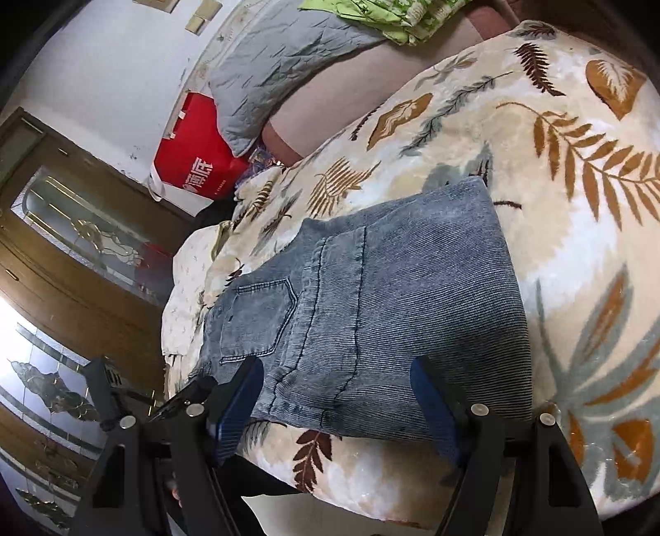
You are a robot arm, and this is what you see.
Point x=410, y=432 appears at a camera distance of 4.6 in.
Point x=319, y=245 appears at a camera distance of 10.4 in.
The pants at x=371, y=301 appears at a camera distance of 7.3 in.
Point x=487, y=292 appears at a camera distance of 4.8 in.
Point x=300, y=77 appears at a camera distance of 18.9 in.
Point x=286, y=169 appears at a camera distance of 28.1 in.
